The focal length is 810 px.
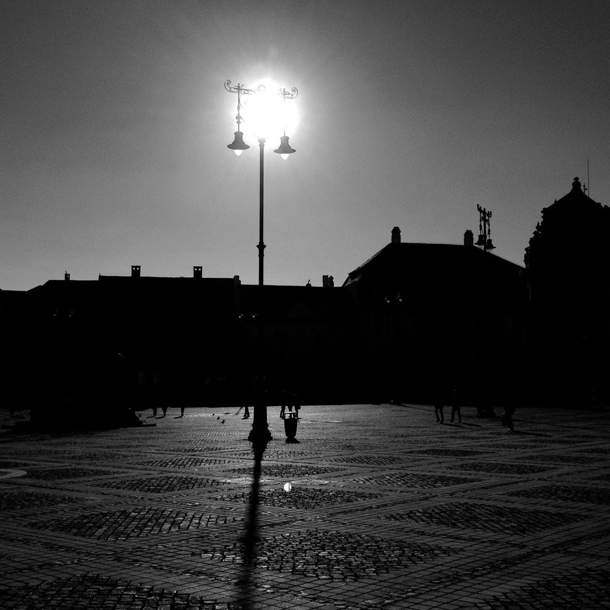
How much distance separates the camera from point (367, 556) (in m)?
7.46

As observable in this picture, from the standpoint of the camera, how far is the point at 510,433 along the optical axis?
2432 cm

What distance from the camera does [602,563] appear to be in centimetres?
714

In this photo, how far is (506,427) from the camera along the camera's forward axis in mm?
27267

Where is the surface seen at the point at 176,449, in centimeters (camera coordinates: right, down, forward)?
(-314, 353, 1987)

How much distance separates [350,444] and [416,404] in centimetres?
2906

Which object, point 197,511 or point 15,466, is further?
point 15,466

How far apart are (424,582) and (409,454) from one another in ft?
37.7

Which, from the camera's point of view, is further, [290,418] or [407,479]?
[290,418]

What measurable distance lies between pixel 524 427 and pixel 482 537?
1974 centimetres

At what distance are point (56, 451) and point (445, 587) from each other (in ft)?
48.3

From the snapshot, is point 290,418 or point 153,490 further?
point 290,418

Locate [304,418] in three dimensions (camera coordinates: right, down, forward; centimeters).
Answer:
(-4, 497, 3566)

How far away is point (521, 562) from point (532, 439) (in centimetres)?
1554

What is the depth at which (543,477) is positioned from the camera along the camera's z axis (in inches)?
530

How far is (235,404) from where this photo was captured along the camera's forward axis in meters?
52.8

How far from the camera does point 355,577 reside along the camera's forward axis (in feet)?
21.9

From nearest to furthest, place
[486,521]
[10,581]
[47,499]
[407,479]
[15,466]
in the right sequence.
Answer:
[10,581]
[486,521]
[47,499]
[407,479]
[15,466]

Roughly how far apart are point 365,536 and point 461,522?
139cm

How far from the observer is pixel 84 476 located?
13830mm

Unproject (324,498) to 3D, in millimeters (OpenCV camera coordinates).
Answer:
(259, 2636, 11113)

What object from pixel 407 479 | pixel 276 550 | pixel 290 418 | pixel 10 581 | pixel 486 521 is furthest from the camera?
pixel 290 418

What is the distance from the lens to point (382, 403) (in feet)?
170
